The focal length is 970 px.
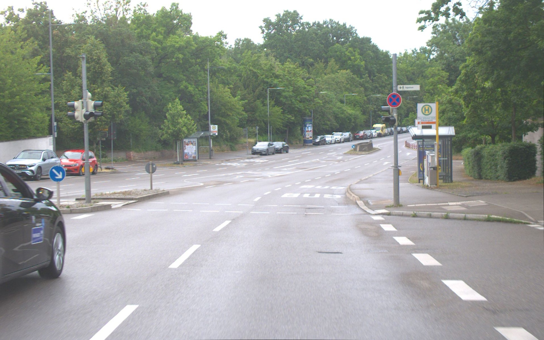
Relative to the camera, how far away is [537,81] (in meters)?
38.9

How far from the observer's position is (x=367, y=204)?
95.7ft

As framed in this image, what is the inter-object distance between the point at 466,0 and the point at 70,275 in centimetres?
2986

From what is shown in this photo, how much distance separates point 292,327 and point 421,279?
136 inches

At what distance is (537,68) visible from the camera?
118 ft

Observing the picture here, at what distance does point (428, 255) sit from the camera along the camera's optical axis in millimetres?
14327

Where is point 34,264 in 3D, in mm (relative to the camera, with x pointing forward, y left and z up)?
(10115, 2455, -1017)

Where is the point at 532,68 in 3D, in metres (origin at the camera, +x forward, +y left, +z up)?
(36.32, -9.80, 3.66)

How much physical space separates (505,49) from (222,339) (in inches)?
1206

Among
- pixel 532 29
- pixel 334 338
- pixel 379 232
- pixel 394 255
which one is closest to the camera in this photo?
pixel 334 338

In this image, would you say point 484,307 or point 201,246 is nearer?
point 484,307

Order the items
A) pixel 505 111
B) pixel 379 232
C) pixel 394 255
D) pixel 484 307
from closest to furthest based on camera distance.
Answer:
1. pixel 484 307
2. pixel 394 255
3. pixel 379 232
4. pixel 505 111

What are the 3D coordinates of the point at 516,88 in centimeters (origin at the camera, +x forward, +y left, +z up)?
(4265, -1080, 341)

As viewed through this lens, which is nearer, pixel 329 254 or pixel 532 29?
pixel 329 254

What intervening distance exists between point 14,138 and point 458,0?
120ft

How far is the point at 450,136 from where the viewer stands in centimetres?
4660

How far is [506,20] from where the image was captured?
3517cm

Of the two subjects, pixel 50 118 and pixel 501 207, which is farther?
pixel 50 118

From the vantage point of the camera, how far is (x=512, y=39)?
119 feet

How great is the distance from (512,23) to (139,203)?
15.6 meters

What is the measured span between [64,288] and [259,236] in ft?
23.4

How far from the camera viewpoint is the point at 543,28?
33.9 m

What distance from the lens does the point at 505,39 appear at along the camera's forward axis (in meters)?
35.7
